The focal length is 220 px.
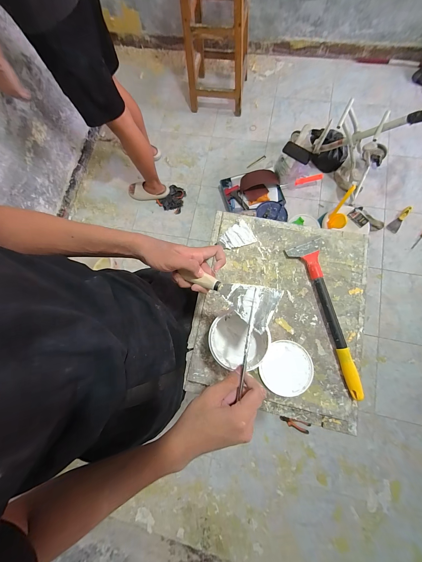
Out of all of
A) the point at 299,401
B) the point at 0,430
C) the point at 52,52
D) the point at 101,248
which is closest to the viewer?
the point at 0,430

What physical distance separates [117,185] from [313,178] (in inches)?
53.99

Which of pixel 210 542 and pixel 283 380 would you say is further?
pixel 210 542

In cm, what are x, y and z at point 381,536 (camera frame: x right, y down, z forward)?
(83.1, 124.4, 108.5)

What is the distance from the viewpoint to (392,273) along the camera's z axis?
4.530 ft

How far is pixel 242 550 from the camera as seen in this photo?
113.9 cm

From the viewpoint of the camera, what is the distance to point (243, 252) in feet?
1.785

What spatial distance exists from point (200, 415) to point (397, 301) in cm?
155.5

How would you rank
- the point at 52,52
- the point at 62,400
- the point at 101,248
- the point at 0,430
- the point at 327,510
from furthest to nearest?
1. the point at 327,510
2. the point at 52,52
3. the point at 101,248
4. the point at 62,400
5. the point at 0,430

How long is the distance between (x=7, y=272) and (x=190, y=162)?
1658 millimetres

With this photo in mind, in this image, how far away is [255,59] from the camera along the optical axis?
6.530 feet

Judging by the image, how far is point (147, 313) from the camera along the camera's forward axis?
383 millimetres

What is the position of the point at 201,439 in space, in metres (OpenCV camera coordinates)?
(-0.011, 0.191, 0.269)

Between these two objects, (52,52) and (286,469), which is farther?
(286,469)

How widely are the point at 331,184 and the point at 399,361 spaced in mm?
1220

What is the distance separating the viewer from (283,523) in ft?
3.761

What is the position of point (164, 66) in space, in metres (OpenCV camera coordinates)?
(-0.445, -2.048, 2.051)

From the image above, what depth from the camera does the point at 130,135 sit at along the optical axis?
112.7cm

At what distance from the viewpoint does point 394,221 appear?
1463 mm

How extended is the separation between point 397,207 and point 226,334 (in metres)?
1.752

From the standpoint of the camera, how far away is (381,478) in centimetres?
115.4

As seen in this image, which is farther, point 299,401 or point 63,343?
point 299,401

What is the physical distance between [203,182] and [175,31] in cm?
148.6
